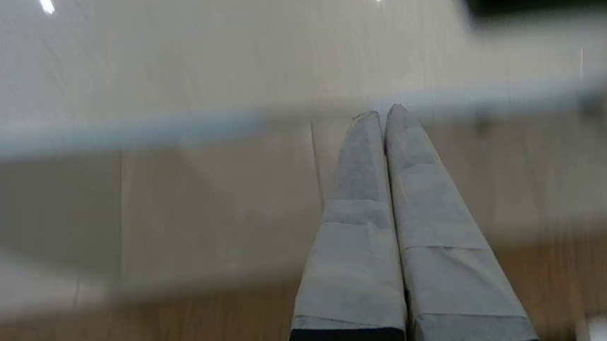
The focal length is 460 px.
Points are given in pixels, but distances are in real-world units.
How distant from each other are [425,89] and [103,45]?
26.0 centimetres

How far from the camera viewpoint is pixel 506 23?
0.40 meters

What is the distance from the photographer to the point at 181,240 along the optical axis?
1205mm

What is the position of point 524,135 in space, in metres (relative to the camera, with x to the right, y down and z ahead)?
(0.616, -0.097, 1.242)

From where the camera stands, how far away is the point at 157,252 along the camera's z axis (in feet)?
3.93

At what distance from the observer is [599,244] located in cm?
116.7

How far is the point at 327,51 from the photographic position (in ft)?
1.26

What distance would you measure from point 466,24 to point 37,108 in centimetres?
35.4

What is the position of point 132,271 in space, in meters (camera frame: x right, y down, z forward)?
(-0.419, 0.248, 1.185)

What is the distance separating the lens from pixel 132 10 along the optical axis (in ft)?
1.26

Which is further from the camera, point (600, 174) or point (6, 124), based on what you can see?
point (600, 174)

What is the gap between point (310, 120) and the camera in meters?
0.36

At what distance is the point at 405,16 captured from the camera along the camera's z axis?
39.8 cm

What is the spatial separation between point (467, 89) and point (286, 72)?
5.97 inches

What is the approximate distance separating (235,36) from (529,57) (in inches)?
10.03

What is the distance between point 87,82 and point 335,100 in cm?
19.0

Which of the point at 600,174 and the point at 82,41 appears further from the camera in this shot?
the point at 600,174

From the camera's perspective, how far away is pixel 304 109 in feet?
1.20

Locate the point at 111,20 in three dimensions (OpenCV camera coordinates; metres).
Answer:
(-0.154, -0.122, 0.381)

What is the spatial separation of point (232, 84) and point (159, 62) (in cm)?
6.1
